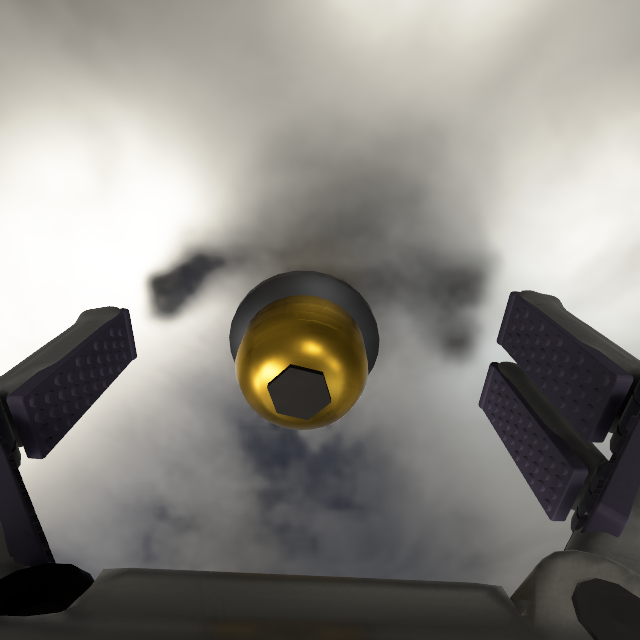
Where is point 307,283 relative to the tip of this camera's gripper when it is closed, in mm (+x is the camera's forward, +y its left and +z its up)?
(2, 2, 20)

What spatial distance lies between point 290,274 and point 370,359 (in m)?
0.044

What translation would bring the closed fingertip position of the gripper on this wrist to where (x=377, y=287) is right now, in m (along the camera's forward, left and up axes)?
(0.008, -0.022, 0.019)

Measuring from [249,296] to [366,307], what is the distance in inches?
1.63

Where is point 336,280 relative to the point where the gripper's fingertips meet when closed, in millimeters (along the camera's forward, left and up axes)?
(4, -8, 21)

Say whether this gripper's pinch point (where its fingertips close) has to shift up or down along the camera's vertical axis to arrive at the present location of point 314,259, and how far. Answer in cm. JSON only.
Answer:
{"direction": "up", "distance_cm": 2.8}

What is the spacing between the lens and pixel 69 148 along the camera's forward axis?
0.120m

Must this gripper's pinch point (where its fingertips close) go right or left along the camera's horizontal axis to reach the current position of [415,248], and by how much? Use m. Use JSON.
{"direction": "right", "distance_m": 0.034}

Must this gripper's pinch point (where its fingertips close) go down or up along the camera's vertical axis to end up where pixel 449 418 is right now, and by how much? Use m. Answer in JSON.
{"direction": "down", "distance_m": 0.034}

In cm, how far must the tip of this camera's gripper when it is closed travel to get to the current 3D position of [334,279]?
2.3

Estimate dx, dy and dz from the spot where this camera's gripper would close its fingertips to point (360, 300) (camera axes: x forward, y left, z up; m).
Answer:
(0.005, -0.016, 0.014)

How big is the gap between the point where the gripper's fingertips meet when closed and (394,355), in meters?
0.037

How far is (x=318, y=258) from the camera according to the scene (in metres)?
0.134

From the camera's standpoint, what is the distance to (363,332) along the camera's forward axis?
0.452ft

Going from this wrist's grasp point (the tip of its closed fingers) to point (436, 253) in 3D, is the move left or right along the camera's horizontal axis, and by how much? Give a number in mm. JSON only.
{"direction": "right", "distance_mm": 42}

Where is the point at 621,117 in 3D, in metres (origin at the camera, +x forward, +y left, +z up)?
(0.114, -0.089, 0.060)

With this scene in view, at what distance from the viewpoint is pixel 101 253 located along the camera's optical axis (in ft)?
0.440

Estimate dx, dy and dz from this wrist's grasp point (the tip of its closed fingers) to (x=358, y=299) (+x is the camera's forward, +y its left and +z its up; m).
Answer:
(0.005, -0.015, 0.014)

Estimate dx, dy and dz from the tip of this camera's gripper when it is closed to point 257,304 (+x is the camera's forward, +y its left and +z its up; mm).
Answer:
(4, 20, 13)
